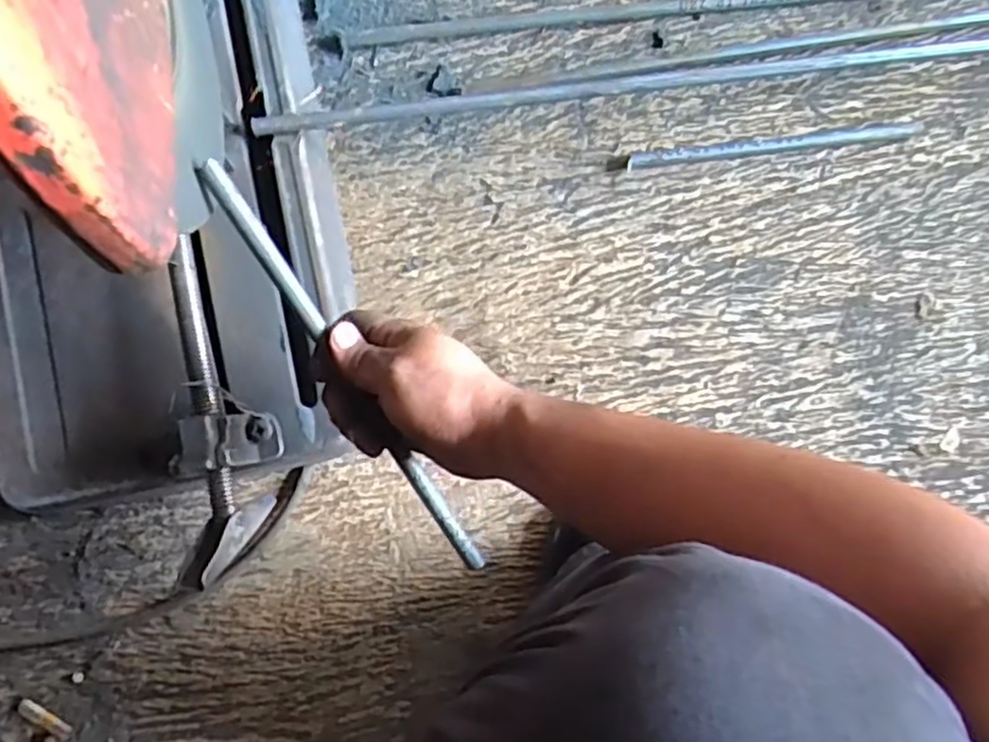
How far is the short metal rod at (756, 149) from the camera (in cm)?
61.5
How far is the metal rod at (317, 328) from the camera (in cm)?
43.0
